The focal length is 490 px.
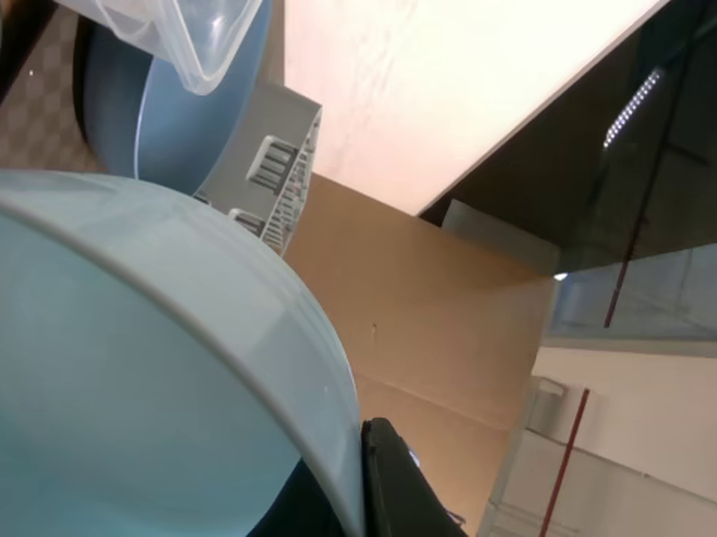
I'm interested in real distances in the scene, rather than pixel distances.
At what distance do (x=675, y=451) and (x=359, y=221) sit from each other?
1.996 m

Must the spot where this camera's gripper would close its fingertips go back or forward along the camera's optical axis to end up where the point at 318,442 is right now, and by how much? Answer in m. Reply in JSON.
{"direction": "back", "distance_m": 0.032}

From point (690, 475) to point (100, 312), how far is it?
105.07 inches

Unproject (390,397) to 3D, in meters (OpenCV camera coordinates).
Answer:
(0.076, 0.309, 1.162)

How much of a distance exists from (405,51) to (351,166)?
455mm

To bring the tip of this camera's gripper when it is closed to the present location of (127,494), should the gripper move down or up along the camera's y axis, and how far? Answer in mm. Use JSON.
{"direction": "down", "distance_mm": 30}

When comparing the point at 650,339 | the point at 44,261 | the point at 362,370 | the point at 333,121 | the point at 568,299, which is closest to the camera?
the point at 44,261

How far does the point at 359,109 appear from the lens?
32.42 inches

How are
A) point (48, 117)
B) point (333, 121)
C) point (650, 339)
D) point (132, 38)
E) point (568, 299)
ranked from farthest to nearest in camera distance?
point (568, 299) → point (650, 339) → point (333, 121) → point (48, 117) → point (132, 38)

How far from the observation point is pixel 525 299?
1.227 m

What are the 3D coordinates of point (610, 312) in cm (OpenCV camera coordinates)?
(130.7, 23.0, 253.5)

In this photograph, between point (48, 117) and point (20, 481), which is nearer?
point (20, 481)

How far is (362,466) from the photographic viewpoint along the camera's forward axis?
0.077 m

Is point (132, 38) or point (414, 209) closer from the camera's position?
point (132, 38)

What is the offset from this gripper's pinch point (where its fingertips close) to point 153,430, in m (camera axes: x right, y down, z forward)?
(-0.055, 0.012, 0.040)

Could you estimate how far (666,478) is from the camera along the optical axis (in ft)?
7.458

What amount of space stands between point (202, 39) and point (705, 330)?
2.338 meters

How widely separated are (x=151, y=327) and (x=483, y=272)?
3.778 ft

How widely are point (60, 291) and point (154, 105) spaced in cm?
29.1

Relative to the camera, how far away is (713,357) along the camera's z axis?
198.9 centimetres

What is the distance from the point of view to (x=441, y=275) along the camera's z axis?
120.2cm

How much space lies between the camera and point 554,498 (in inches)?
124.89

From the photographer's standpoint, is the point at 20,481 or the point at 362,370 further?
the point at 362,370

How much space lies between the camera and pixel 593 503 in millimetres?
2789

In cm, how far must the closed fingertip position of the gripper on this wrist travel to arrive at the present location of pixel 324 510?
3.6

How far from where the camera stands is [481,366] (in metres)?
1.197

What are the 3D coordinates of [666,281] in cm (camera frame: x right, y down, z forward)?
(135.3, 5.6, 214.0)
